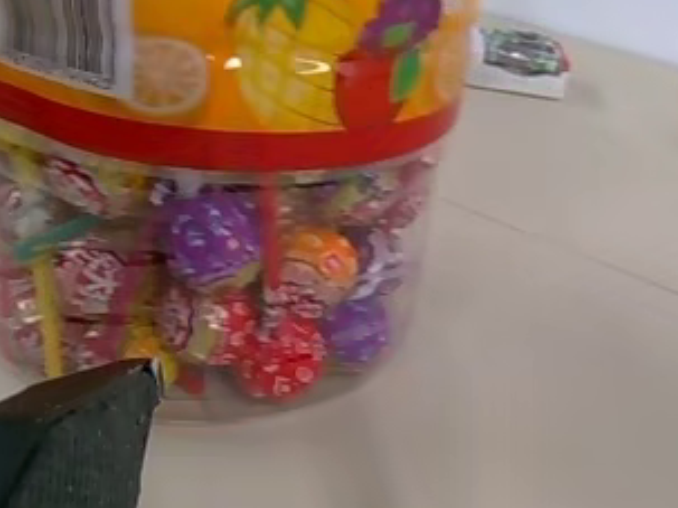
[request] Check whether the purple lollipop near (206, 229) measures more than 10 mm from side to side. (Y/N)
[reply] Y
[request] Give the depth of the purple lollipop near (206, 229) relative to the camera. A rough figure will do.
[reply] 21 cm
